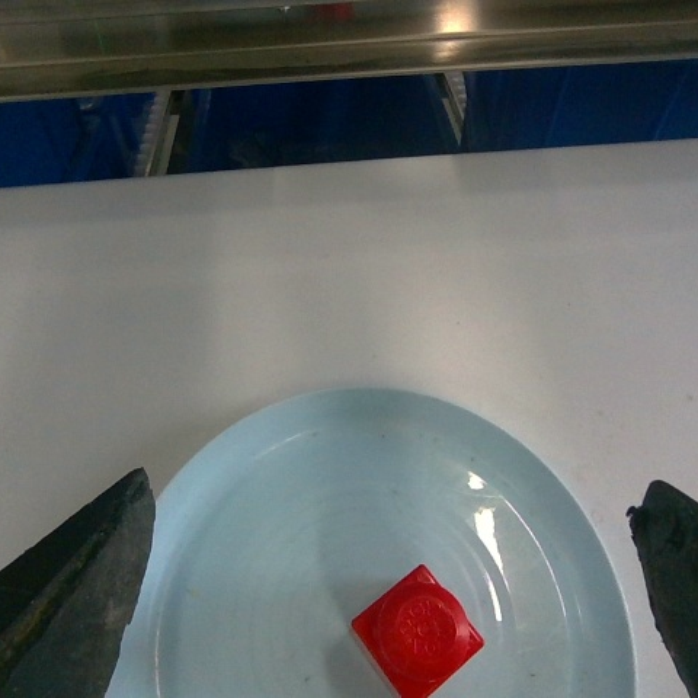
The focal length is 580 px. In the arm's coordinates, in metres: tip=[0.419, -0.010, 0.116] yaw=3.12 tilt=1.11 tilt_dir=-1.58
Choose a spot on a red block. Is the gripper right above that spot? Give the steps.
Red block: pixel (419, 630)
Spot straight below the gripper: (382, 600)
Offset right in the image ≈ 0.010 m
Offset up in the image ≈ -0.010 m
Image right, in the arm's axes = (cos(yaw), sin(yaw)) = (cos(3.12), sin(3.12)) = (-1.000, 0.022)
Image up, in the arm's axes = (-sin(yaw), cos(yaw)) = (-0.022, -1.000)
Move = offset right × image right + offset up × image up = 0.010 × (-1.000, 0.022) + (-0.010) × (-0.022, -1.000) = (-0.010, 0.010) m
Goal = tip + move = (0.419, -0.010) + (-0.010, 0.010) = (0.409, 0.000) m
Length of the move = √((-0.010)² + 0.010²) = 0.014 m
Lined up (within 0.02 m)? 0.014 < 0.02, so yes
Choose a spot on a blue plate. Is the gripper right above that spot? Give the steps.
Blue plate: pixel (246, 583)
Spot straight below the gripper: (382, 600)
Offset right in the image ≈ -0.050 m
Offset up in the image ≈ 0.014 m
Image right, in the arm's axes = (cos(yaw), sin(yaw)) = (cos(3.12), sin(3.12)) = (-1.000, 0.022)
Image up, in the arm's axes = (-sin(yaw), cos(yaw)) = (-0.022, -1.000)
Move = offset right × image right + offset up × image up = -0.050 × (-1.000, 0.022) + 0.014 × (-0.022, -1.000) = (0.050, -0.015) m
Goal = tip + move = (0.419, -0.010) + (0.050, -0.015) = (0.469, -0.025) m
Length of the move = √(0.050² + (-0.015)²) = 0.052 m
Lined up (within 0.02 m)? 0.052 ≥ 0.02, so no
